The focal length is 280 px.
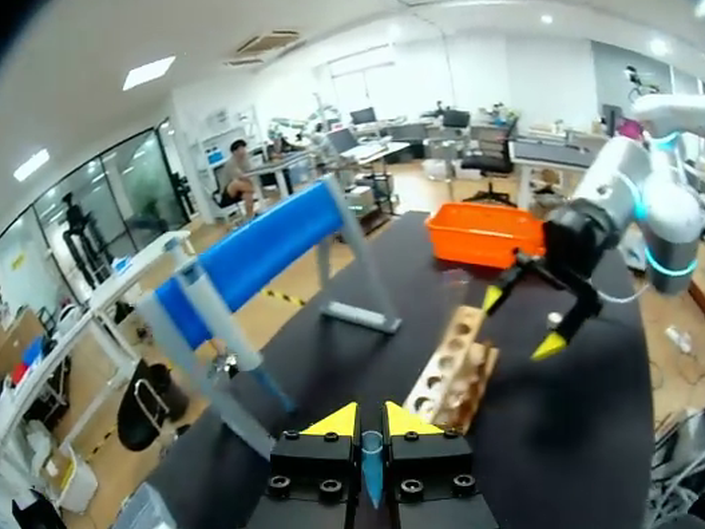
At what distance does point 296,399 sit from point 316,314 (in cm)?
20.2

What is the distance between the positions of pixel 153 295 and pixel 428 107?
5657mm

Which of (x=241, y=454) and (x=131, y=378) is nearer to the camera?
(x=241, y=454)

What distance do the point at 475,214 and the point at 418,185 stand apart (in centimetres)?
313.8

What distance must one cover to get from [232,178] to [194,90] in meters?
2.077

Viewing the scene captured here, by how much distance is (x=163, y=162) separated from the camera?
4470mm

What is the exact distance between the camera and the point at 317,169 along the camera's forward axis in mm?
2139

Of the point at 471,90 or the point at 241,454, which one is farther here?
the point at 471,90

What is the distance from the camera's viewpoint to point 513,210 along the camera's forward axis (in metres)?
0.602

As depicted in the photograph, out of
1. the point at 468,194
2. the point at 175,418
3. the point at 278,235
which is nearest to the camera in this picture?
the point at 278,235

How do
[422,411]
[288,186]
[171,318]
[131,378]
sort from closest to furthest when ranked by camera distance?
[171,318], [422,411], [131,378], [288,186]

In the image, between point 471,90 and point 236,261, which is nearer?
point 236,261

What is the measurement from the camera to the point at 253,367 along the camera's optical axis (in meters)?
0.250

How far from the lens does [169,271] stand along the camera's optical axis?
126.12 inches

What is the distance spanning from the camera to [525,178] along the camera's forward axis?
61.85 inches

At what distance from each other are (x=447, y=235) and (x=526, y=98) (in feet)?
16.037

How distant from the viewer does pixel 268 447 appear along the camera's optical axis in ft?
0.881

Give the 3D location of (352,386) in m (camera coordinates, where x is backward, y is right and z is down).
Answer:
(-0.401, -0.001, 0.183)

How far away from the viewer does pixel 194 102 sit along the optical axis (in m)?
3.542

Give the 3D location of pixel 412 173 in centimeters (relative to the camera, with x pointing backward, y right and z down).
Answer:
(-416.3, 90.2, -141.8)

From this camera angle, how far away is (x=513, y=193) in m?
2.815

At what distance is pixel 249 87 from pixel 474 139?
3.896m

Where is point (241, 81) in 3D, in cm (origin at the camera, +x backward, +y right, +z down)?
(-403.6, -200.3, -333.5)
